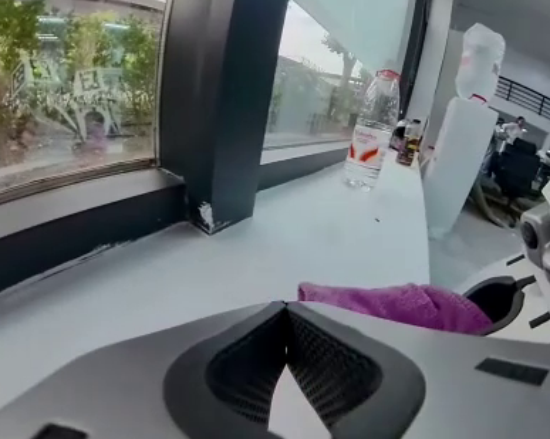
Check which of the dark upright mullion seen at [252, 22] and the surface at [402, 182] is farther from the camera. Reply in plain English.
The more distant is the surface at [402, 182].

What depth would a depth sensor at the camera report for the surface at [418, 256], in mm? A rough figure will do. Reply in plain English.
That's 284 millimeters.

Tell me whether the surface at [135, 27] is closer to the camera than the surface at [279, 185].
yes

